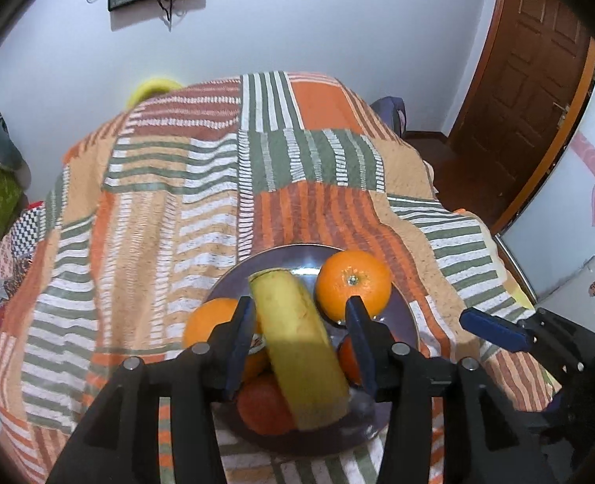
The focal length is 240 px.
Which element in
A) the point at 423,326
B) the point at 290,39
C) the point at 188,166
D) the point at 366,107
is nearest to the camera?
the point at 423,326

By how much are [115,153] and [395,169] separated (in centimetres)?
42.9

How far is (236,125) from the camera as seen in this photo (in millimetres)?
340

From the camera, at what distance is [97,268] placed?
19.1 cm

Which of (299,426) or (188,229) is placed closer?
(299,426)

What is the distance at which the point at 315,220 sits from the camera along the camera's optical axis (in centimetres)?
28.7

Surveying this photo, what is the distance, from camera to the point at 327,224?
0.289 meters

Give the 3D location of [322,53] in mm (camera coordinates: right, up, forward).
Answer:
(121, 950, 942)

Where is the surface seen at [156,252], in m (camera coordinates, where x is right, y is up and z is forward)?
(-0.155, -0.011, 0.234)

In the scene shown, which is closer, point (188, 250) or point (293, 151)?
point (188, 250)

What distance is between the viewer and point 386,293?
0.601ft

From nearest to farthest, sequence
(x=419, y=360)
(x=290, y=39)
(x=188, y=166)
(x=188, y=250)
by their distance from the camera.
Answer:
(x=419, y=360), (x=188, y=250), (x=188, y=166), (x=290, y=39)

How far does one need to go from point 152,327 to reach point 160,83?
105.6cm

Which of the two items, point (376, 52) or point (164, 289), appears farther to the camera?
point (376, 52)

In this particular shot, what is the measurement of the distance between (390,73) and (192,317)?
1597 mm

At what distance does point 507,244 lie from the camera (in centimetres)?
91.6

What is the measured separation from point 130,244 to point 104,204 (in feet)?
0.253

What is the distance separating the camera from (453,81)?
4.215 feet

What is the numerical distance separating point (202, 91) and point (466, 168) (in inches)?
78.95

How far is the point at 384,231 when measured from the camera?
27.6cm

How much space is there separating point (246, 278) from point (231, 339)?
0.431 feet

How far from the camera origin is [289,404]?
0.389 feet

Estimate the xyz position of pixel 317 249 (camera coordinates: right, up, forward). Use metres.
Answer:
(0.019, -0.007, 0.230)
